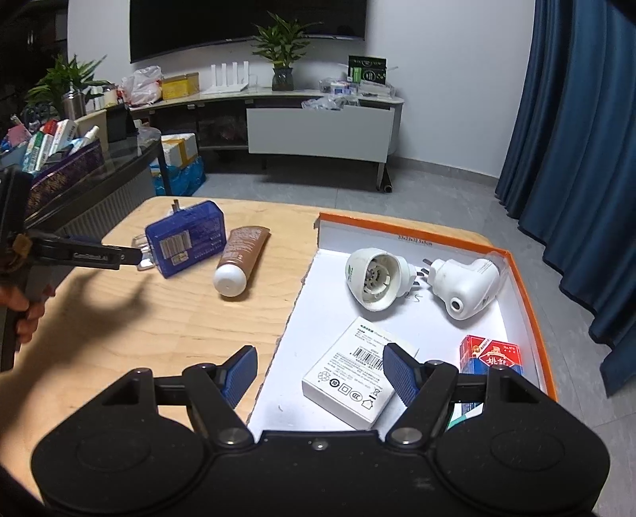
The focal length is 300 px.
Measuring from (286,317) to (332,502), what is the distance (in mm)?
238

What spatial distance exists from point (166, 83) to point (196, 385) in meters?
1.773

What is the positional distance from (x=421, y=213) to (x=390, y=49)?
931 mm

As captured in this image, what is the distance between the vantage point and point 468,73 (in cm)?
116.8

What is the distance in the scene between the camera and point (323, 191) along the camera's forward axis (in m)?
1.358

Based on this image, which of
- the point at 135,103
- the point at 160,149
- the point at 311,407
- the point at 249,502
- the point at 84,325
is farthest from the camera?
the point at 135,103

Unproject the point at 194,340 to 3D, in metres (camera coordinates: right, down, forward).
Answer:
(-0.115, 0.055, 0.249)

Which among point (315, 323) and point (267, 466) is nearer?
point (267, 466)

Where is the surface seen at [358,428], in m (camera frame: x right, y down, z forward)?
(0.026, 0.105, 0.188)

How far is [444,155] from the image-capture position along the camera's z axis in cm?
156.8

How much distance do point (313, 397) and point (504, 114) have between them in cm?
183.5

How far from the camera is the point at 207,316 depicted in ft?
0.888

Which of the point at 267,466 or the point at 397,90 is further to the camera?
the point at 397,90

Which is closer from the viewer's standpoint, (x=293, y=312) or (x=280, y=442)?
(x=280, y=442)

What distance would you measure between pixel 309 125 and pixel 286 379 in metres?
1.139

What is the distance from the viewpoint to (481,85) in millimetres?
1193

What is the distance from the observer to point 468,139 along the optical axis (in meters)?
1.454

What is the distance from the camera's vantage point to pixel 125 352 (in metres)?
0.231

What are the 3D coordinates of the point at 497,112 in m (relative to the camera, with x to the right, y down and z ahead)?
(1.016, -0.965, 1.275)

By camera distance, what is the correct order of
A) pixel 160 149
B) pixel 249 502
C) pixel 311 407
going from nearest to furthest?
1. pixel 249 502
2. pixel 311 407
3. pixel 160 149

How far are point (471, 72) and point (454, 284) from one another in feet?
5.276

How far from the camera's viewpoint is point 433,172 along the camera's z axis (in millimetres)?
1651

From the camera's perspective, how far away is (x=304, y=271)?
0.326 metres
